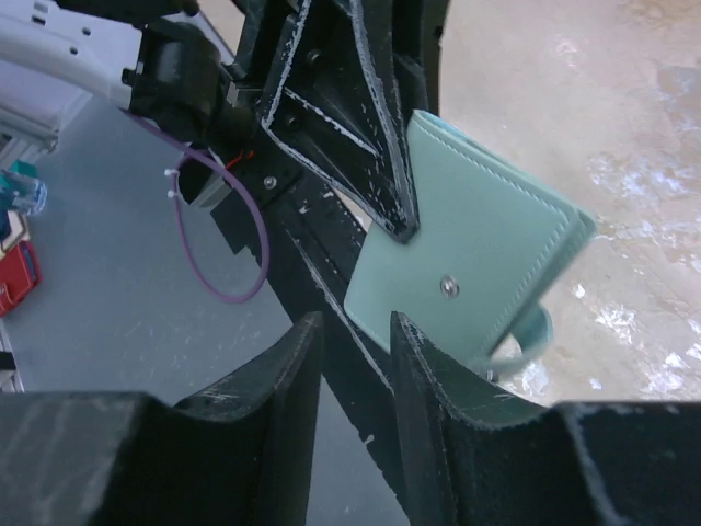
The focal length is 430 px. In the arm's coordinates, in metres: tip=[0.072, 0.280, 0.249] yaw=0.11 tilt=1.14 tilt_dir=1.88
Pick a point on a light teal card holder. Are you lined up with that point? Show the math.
Light teal card holder: pixel (497, 236)
Where the gripper would land, going straight down: (472, 348)
Offset right in the picture ≈ 0.048 m
Offset up in the picture ≈ 0.031 m
Picture right, in the arm's axes = (cos(yaw), sin(yaw)) = (cos(0.11), sin(0.11)) = (0.994, 0.110)
Picture up, in the arm's axes = (-sin(yaw), cos(yaw)) = (-0.110, 0.994)
Move = offset right * picture right + offset up * picture up = 0.048 * (0.994, 0.110) + 0.031 * (-0.110, 0.994) = (0.044, 0.036) m
Target = tip + move = (0.072, 0.280) + (0.044, 0.036) = (0.116, 0.316) m
Distance to move = sqrt(0.044^2 + 0.036^2) = 0.057 m
Lined up (within 0.02 m)? 0.057 >= 0.02, so no
